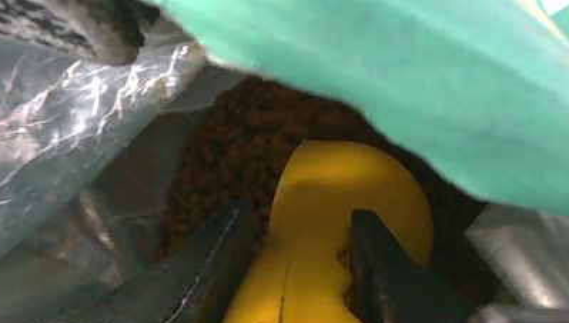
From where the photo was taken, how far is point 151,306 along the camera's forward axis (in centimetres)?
8.6

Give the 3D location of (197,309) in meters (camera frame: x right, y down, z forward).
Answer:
(-0.012, 0.020, 0.085)

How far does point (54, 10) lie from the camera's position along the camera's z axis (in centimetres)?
4.5

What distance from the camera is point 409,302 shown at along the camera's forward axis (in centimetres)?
8.2

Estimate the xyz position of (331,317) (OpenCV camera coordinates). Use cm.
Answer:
(0.6, 2.1, 8.2)

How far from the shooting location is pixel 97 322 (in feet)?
0.255

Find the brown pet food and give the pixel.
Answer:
[218,156]

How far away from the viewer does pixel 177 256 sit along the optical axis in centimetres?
10.4

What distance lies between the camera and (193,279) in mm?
94

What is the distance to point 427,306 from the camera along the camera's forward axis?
0.261ft

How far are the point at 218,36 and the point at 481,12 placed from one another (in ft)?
0.078

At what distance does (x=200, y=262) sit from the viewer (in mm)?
101
